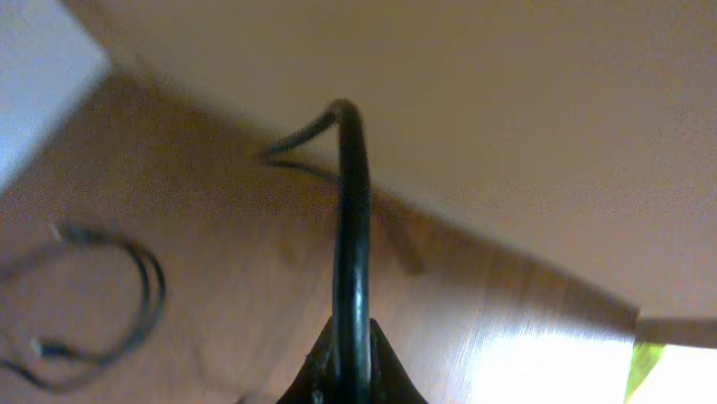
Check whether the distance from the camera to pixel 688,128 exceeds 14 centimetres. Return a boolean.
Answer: True
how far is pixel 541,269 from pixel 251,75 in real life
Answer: Around 42.3 centimetres
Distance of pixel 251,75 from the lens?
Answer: Around 39.8 centimetres
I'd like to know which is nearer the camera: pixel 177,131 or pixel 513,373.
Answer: Pixel 513,373
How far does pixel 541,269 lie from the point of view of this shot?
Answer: Around 46.2 centimetres
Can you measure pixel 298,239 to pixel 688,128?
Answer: Around 37.5 centimetres
